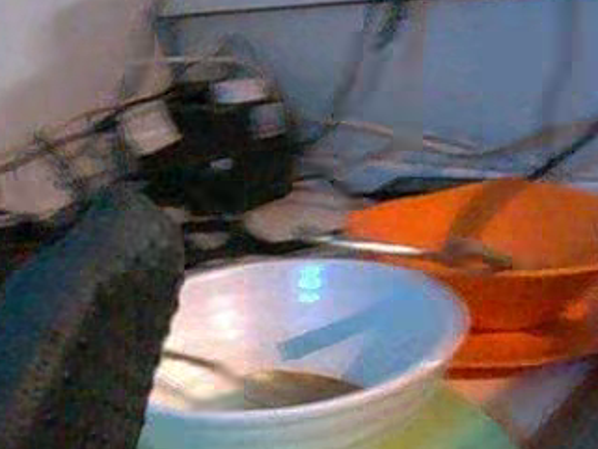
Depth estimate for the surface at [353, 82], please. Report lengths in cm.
It's roughly 76.4 cm from the lens.
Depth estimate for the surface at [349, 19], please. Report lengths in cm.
It's roughly 74.3 cm from the lens.
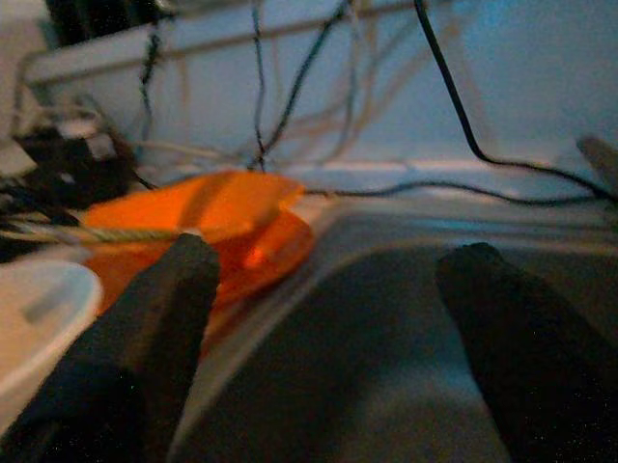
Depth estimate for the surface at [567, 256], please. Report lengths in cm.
It's roughly 31.1 cm from the lens.
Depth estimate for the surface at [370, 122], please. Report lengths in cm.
It's roughly 44.0 cm from the lens.
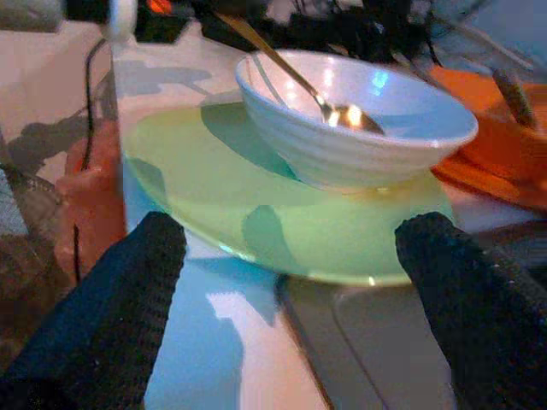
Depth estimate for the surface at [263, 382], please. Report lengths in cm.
It's roughly 14.5 cm from the lens.
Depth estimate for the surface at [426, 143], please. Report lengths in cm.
It's roughly 17.3 cm from the lens.
